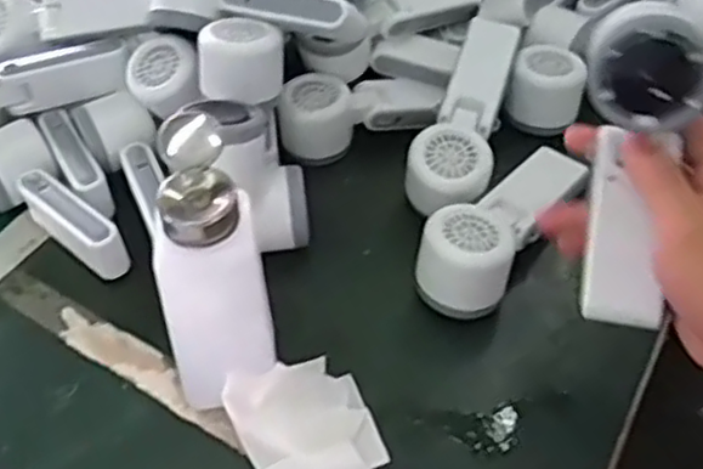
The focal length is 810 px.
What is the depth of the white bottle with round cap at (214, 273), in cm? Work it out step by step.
Edge pixels: (172, 172), (220, 406)
True span ≈ 13.4 cm
Span in the image = √((220 − 172)² + (406 − 172)²) = 239 px
Distance = focal length × true span / span in the image = 810 × 13.4 / 239 = 45.4 cm
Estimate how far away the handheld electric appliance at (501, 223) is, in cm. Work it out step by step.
Edge pixels: (547, 146), (430, 307)
True span ≈ 13.4 cm
Span in the image = √((547 − 430)² + (307 − 146)²) = 199 px
Distance = focal length × true span / span in the image = 810 × 13.4 / 199 = 54.5 cm
